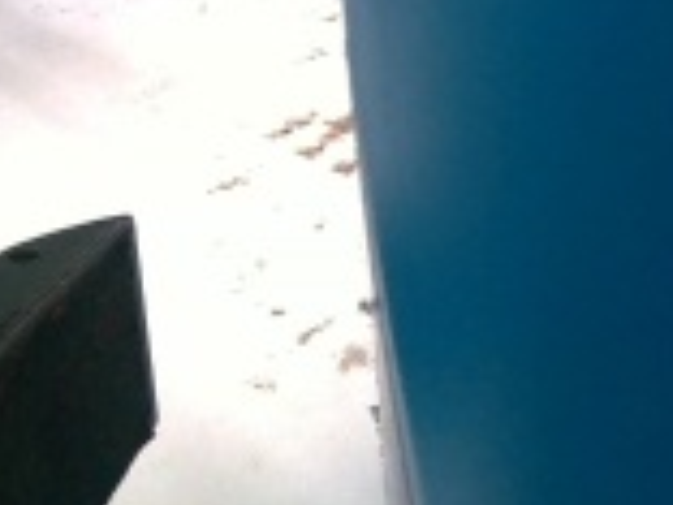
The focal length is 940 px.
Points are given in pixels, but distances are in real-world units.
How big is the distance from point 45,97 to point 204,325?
0.107 meters

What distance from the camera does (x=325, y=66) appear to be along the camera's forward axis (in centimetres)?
25.5

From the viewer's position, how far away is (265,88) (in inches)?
9.84

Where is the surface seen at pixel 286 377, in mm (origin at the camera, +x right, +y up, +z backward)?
(-8, -21, -168)

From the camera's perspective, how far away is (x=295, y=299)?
18.3 centimetres

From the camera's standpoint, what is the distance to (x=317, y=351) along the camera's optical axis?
0.171 metres

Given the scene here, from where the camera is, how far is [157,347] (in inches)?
7.00

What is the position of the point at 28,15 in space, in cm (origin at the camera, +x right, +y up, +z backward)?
(-9.2, 7.3, -30.1)

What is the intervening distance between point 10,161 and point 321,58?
0.083 metres

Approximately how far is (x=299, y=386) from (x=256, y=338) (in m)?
0.015

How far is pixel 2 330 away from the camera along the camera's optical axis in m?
0.077

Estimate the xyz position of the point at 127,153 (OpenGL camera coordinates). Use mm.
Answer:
(-48, 24, -231)

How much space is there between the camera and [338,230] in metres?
0.198

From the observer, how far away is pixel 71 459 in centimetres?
8.4

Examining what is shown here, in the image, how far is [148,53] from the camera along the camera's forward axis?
272 mm

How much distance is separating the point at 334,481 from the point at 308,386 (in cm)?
2.1

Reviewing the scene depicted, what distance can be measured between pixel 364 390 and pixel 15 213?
9.6 cm
